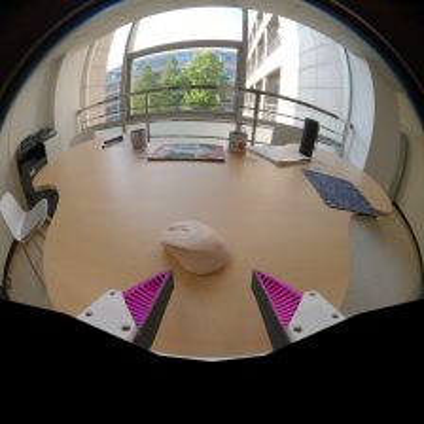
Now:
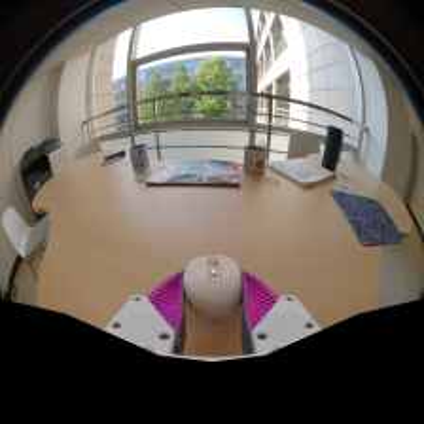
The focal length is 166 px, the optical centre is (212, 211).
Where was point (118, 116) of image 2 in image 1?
[111, 106]
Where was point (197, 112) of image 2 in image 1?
[186, 104]
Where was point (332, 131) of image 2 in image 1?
[308, 123]
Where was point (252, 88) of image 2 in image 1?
[241, 83]
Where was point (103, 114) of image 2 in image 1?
[96, 104]
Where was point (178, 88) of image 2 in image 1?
[168, 80]
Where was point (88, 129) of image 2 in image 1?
[80, 119]
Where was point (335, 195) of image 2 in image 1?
[307, 173]
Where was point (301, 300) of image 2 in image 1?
[273, 232]
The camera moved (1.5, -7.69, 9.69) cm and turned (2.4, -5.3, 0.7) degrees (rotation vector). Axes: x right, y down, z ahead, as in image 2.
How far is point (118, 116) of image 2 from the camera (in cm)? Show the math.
Same point in image 1: (111, 106)
Lens distortion: too large to triangulate
Depth ~ 177.8 cm
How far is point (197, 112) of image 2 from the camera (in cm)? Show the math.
Same point in image 1: (186, 104)
Lens distortion: too large to triangulate
Depth ~ 163.7 cm
